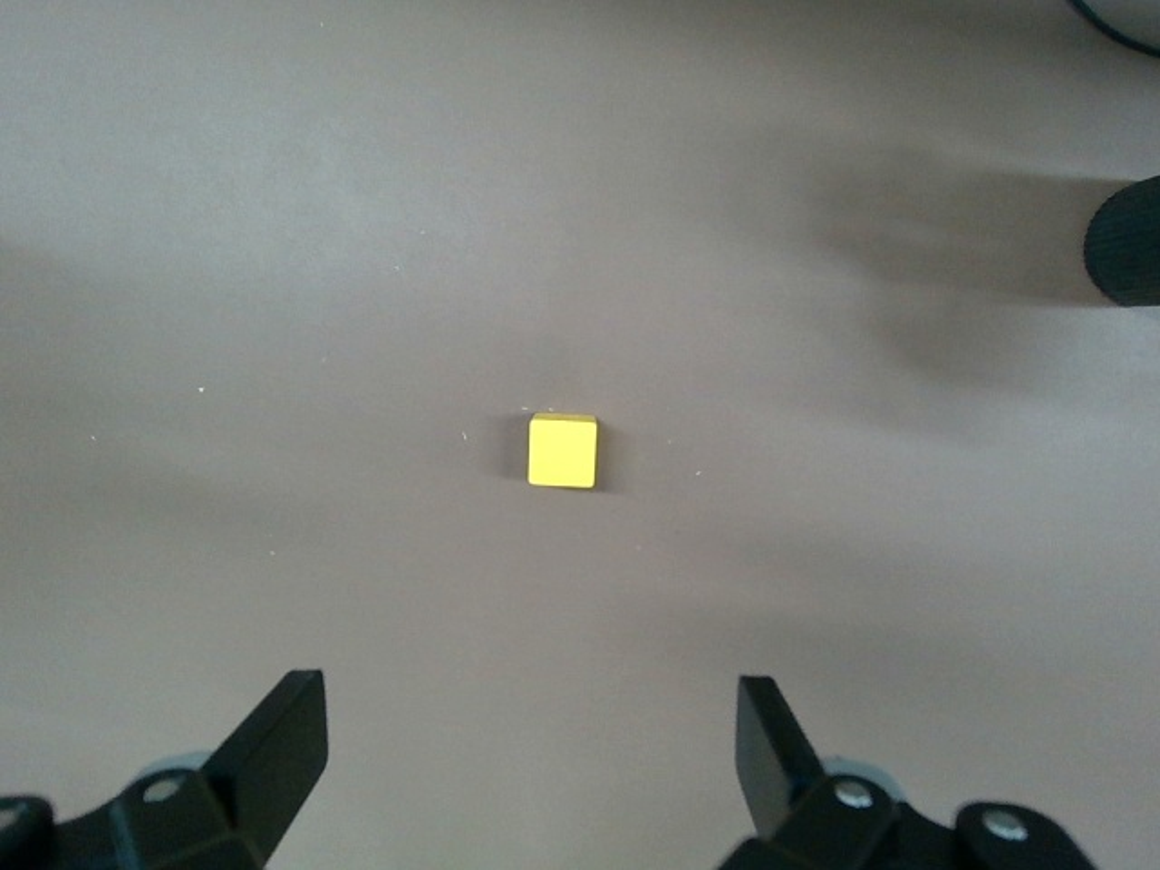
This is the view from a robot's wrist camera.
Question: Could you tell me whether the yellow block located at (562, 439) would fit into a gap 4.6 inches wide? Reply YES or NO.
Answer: YES.

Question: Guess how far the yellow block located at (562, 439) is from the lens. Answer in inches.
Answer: Estimated at 20.7 inches.

